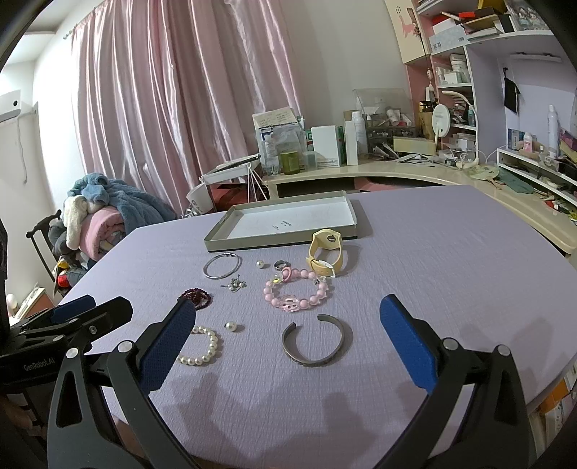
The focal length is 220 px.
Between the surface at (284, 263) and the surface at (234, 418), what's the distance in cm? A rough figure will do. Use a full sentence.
The 3D distance between the surface at (284, 263) and the surface at (234, 418) comes to 25 cm.

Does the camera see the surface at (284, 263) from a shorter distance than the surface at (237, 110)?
Yep

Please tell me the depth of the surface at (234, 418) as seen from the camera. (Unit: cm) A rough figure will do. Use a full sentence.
The depth at the surface at (234, 418) is 15 cm.

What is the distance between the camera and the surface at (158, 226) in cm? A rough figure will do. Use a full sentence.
The surface at (158, 226) is at a depth of 67 cm.

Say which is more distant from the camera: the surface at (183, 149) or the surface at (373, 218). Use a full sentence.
From the camera's viewpoint, the farther of the surface at (183, 149) and the surface at (373, 218) is the surface at (183, 149).

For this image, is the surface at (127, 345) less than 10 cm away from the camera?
Yep

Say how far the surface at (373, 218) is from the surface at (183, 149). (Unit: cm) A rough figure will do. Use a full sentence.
The estimated distance from the surface at (183, 149) to the surface at (373, 218) is 110 cm.

